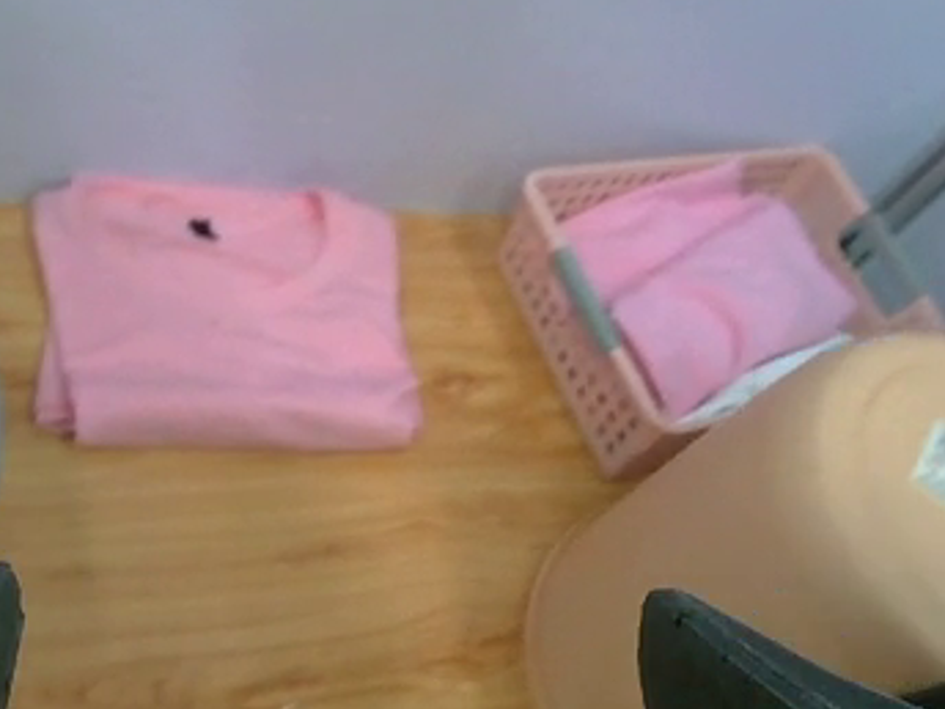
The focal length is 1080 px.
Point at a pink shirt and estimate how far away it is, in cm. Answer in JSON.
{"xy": [223, 317], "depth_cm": 67.2}
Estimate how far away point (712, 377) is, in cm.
70.0
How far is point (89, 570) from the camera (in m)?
0.592
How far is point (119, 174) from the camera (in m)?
0.694
